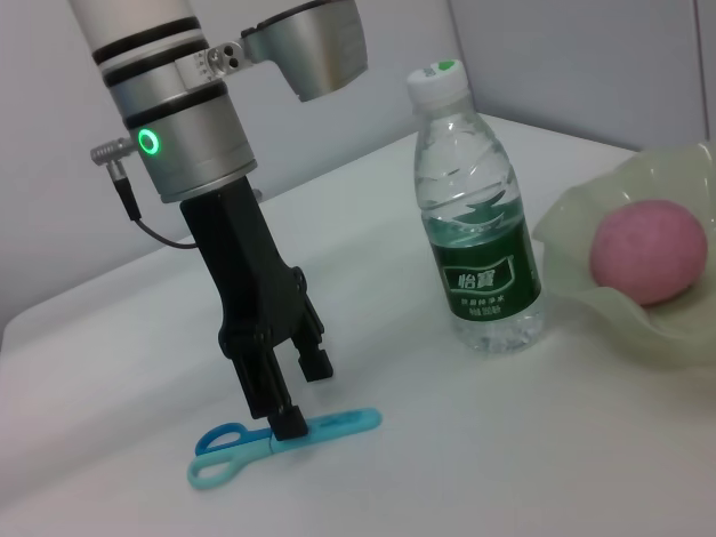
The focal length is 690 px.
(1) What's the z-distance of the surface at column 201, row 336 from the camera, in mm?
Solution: Somewhere near 585 millimetres.
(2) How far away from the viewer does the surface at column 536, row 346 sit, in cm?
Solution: Around 42.9 centimetres.
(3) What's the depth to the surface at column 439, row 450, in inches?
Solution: The depth is 14.9 inches.
